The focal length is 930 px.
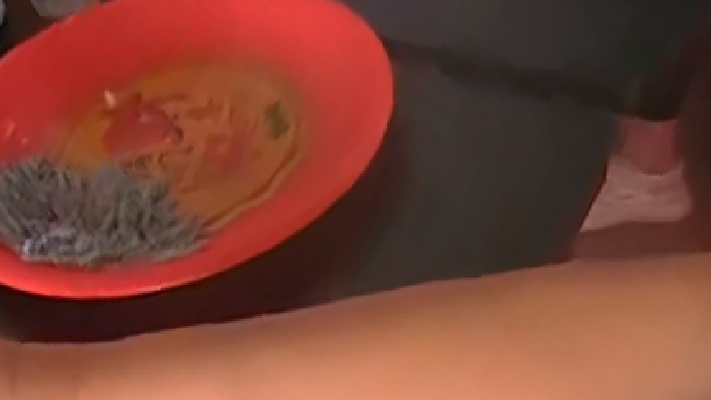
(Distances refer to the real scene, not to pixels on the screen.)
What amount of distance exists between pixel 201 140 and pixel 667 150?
906mm

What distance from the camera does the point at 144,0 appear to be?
0.531 metres

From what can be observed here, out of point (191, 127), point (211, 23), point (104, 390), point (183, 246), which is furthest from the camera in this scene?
point (211, 23)

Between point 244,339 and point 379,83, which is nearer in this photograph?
point 244,339

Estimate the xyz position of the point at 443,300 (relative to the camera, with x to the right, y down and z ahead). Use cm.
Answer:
(3.0, 3.4, 31.7)

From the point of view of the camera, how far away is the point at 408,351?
30.2 centimetres

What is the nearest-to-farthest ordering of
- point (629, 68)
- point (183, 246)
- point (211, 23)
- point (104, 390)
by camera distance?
point (104, 390) < point (183, 246) < point (211, 23) < point (629, 68)

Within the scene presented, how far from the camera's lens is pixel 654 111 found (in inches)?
45.72

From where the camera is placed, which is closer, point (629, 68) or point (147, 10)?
point (147, 10)

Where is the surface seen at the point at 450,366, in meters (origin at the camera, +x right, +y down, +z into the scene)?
(0.030, 0.053, 0.299)

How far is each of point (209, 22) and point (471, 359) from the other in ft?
0.979

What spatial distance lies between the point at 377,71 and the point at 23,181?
184 mm

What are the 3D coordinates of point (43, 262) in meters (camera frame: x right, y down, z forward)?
(-0.135, 0.027, 0.406)

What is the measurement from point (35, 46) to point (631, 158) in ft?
2.991

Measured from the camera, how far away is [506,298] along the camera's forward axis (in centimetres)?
31.4

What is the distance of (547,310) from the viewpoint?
12.20 inches

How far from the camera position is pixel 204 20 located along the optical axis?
1.731 ft

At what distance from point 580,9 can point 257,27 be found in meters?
0.608

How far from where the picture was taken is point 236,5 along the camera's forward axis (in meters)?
0.522

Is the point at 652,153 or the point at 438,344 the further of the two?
the point at 652,153

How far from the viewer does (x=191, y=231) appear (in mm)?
428

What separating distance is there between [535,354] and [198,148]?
22.4cm

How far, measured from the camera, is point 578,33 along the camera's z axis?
3.534ft
